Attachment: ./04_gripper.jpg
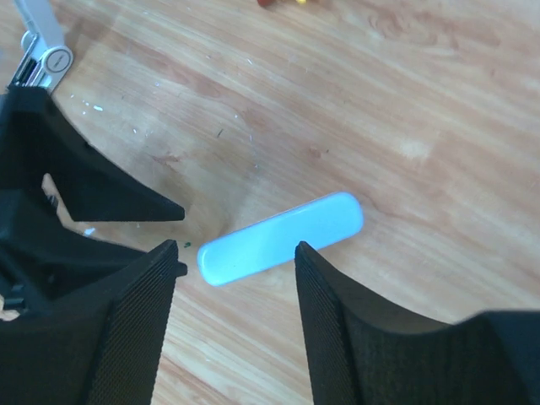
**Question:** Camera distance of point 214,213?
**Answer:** 27.1 cm

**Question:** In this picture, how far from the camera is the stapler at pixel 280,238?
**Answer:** 21.7 cm

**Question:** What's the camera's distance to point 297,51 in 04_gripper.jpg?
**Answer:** 25.8 cm

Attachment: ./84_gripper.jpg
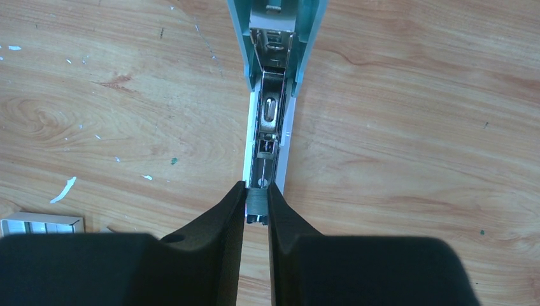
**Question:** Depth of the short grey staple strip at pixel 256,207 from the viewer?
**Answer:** 14.7 cm

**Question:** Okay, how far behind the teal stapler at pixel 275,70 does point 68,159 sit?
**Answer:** 7.3 cm

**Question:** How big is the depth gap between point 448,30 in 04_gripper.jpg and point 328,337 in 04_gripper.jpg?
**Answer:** 15.2 cm

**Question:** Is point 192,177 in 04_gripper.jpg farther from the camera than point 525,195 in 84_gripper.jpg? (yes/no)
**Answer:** yes

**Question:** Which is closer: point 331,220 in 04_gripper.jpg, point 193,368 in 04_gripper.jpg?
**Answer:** point 331,220 in 04_gripper.jpg

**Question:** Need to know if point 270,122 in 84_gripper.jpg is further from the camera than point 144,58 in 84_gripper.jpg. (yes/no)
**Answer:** no

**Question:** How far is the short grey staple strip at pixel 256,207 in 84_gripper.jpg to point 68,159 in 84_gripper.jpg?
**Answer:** 16.0 cm

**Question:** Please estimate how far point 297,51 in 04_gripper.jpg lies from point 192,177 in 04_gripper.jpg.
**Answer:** 12.0 cm

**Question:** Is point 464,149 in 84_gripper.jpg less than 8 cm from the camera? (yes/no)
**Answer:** no

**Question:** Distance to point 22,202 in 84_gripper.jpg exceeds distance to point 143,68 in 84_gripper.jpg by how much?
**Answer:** 3.3 cm

